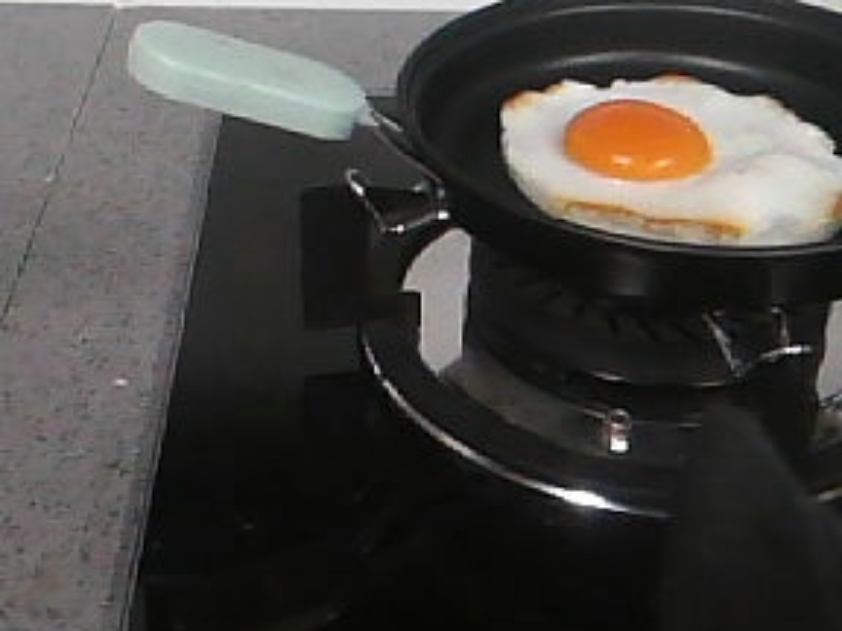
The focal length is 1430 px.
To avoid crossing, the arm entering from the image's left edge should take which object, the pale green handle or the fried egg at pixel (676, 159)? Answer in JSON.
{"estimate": "the pale green handle"}
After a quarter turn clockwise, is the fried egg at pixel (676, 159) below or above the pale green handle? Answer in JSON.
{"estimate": "below"}
